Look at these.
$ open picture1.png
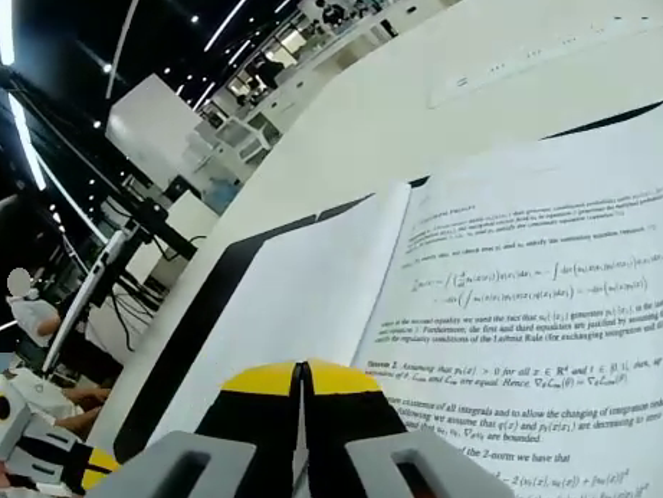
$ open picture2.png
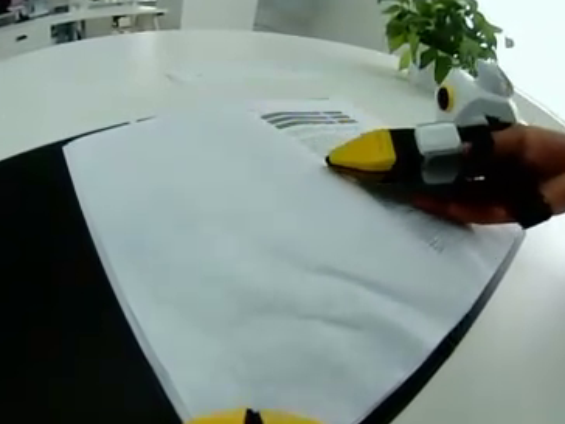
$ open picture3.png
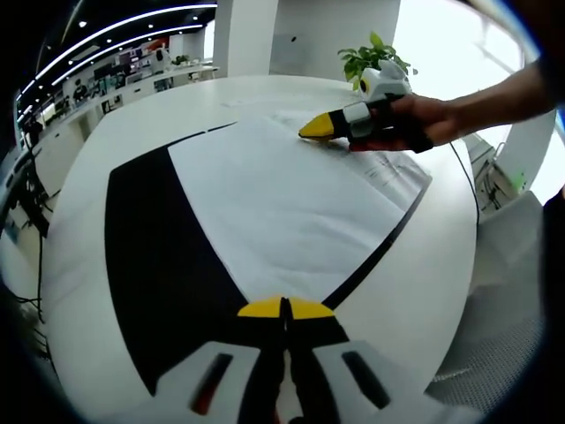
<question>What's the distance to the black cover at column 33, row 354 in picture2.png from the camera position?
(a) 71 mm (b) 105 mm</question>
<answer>b</answer>
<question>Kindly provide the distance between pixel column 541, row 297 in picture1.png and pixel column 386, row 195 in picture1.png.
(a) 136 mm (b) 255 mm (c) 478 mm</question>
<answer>a</answer>
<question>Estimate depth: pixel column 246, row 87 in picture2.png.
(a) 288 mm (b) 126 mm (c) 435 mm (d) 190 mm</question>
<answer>c</answer>
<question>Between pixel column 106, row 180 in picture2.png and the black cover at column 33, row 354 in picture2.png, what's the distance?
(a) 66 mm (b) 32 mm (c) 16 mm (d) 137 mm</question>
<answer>d</answer>
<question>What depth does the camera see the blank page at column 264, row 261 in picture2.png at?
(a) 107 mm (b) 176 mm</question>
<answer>b</answer>
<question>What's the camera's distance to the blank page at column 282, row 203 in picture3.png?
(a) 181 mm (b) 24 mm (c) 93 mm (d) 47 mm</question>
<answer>a</answer>
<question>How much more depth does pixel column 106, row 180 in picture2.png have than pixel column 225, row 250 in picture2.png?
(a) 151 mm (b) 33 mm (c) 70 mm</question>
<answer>b</answer>
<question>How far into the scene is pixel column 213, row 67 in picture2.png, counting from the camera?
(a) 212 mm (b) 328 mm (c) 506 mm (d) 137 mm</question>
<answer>c</answer>
